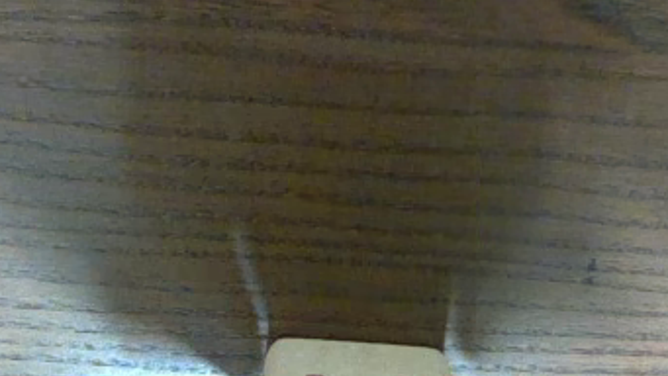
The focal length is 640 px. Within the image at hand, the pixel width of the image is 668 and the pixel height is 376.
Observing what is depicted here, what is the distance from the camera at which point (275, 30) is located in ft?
0.296

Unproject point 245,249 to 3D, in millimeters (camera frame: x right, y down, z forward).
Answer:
(-14, 10, 99)

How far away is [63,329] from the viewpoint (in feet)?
0.331

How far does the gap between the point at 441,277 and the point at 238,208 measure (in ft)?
0.112

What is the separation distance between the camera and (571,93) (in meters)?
0.095

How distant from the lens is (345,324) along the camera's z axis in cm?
10.3

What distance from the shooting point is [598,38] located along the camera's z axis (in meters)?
0.093

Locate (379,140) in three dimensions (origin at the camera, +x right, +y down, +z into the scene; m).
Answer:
(0.007, -0.007, 0.095)

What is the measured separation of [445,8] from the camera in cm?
9.1

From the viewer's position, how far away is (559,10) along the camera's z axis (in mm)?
91

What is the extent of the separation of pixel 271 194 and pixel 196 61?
2.2cm

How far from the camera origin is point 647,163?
0.098 meters

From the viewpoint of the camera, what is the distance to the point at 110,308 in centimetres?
10.0

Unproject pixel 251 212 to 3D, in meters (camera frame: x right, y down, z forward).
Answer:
(-0.012, 0.004, 0.097)

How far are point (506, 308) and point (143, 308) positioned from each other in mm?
59

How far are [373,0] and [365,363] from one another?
0.054 metres

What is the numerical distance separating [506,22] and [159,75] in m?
0.050
